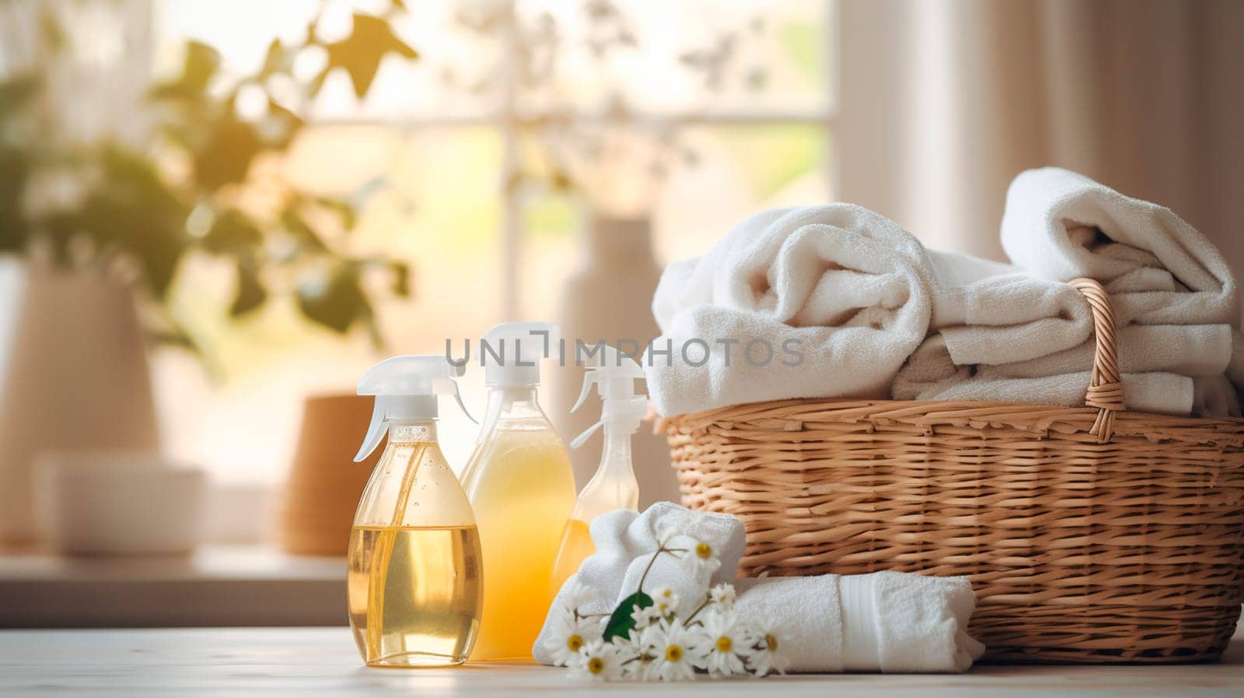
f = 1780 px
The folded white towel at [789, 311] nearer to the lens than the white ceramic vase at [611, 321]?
yes
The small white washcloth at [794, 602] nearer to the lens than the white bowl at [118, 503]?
yes
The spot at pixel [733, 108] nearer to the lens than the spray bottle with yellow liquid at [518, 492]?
no
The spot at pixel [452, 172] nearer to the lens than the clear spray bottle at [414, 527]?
no
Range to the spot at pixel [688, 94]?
200.4cm
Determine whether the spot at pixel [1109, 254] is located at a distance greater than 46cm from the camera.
yes
